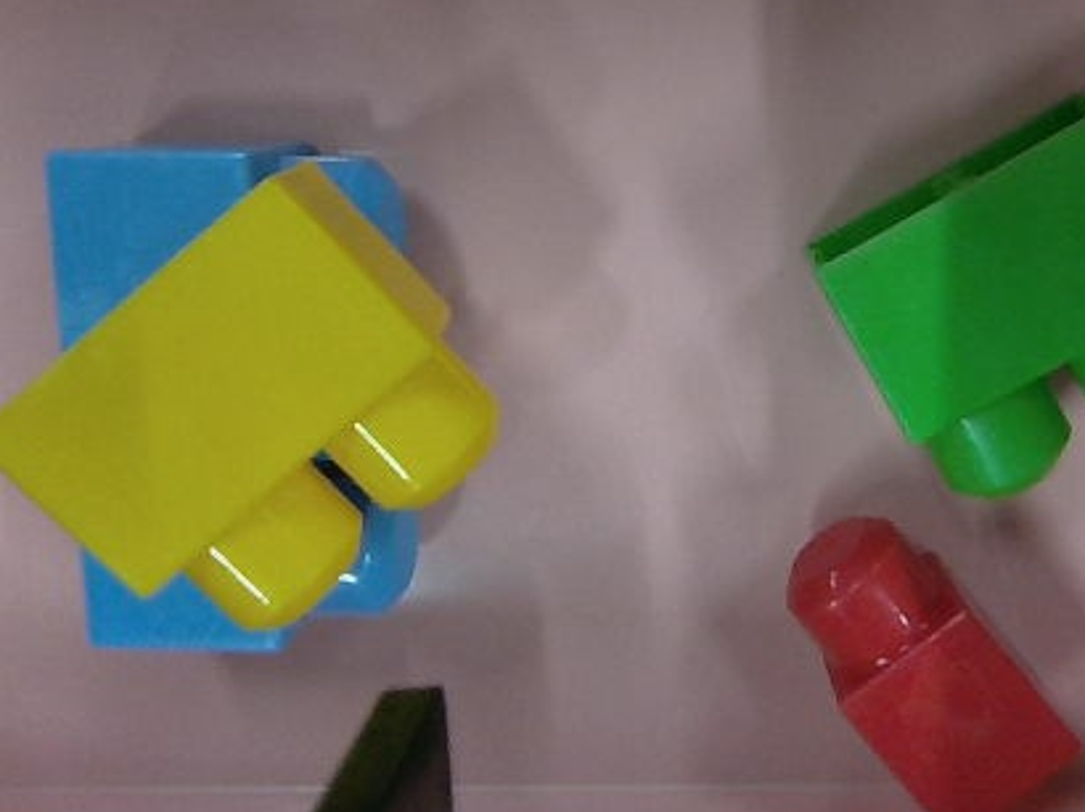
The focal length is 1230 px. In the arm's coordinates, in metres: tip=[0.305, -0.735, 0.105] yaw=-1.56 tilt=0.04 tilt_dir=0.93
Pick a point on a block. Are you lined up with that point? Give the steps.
Block: at (1051, 252)
Going straight down, the gripper lands at: (797, 498)
Offset right in the picture ≈ 0.046 m
Offset up in the picture ≈ 0.054 m
Picture right, in the arm's axes = (cos(yaw), sin(yaw)) = (cos(-1.56), sin(-1.56)) = (0.011, -1.000)
Picture up, in the arm's axes = (-sin(yaw), cos(yaw)) = (1.000, 0.011)
Move = offset right * picture right + offset up * picture up = 0.046 * (0.011, -1.000) + 0.054 * (1.000, 0.011) = (0.055, -0.045) m
Target = tip + move = (0.305, -0.735) + (0.055, -0.045) = (0.360, -0.780) m
Length of the move = sqrt(0.055^2 + (-0.045)^2) = 0.071 m
Lined up (within 0.02 m)? 0.071 >= 0.02, so no
